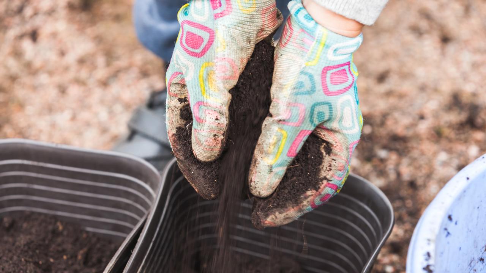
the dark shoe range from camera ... 34 inches
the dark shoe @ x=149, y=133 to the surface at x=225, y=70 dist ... 14 inches
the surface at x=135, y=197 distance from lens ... 29 inches
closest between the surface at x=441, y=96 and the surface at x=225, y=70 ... The surface at x=225, y=70
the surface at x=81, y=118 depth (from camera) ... 42 inches
